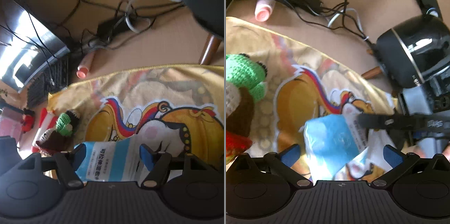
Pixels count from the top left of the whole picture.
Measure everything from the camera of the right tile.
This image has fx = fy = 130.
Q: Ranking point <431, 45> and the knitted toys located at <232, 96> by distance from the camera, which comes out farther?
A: point <431, 45>
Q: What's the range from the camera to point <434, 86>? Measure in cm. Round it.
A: 43
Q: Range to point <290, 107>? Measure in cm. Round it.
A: 16
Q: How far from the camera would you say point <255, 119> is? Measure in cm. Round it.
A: 12
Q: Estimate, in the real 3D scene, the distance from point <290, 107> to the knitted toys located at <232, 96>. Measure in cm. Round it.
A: 10
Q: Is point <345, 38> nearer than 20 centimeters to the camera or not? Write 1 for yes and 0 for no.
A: 0
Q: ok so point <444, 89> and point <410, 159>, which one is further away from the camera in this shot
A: point <444, 89>
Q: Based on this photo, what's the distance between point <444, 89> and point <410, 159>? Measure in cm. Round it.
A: 51
